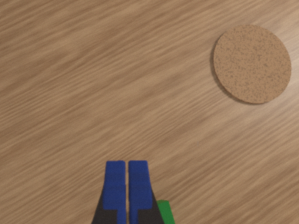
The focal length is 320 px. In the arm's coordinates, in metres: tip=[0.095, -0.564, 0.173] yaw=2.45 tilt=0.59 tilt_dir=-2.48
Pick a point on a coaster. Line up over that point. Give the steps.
Coaster: pixel (251, 64)
Going straight down, the gripper lands at: (95, 185)
Gap right in the picture ≈ 0.196 m
Gap up in the picture ≈ 0.148 m
Picture right, in the arm's axes = (cos(yaw), sin(yaw)) = (cos(2.45), sin(2.45)) = (-0.770, 0.638)
Picture up, in the arm's axes = (-sin(yaw), cos(yaw)) = (-0.638, -0.770)
Move = gap right × picture right + gap up × picture up = 0.196 × (-0.770, 0.638) + 0.148 × (-0.638, -0.770) = (-0.245, 0.011) m
New position = tip + move = (0.095, -0.564) + (-0.245, 0.011) = (-0.150, -0.553) m
Distance to move = √((-0.245)² + 0.011²) = 0.245 m
Lined up to begin with (within 0.02 m)? 0.245 ≥ 0.02, so no
